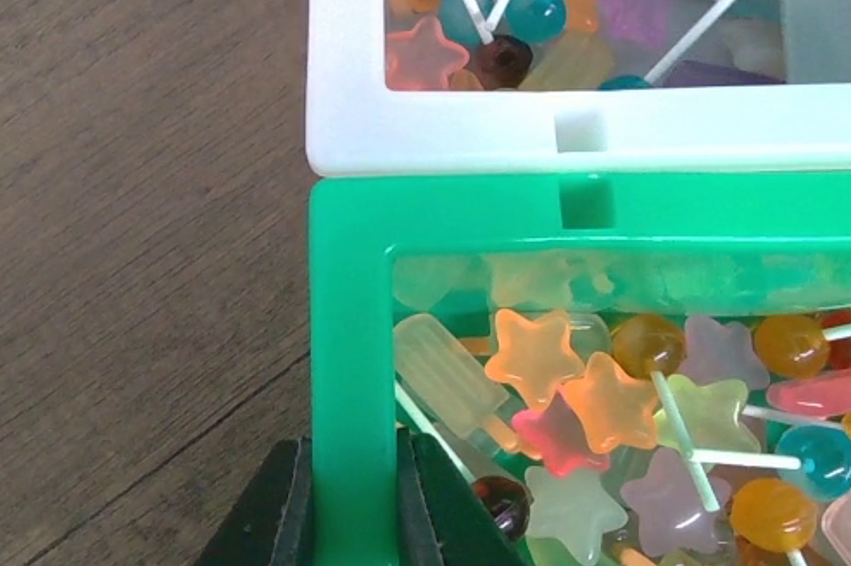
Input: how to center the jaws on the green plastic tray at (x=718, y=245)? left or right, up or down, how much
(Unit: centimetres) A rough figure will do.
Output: 4 cm right / 3 cm up
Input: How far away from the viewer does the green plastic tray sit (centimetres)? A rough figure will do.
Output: 8 cm
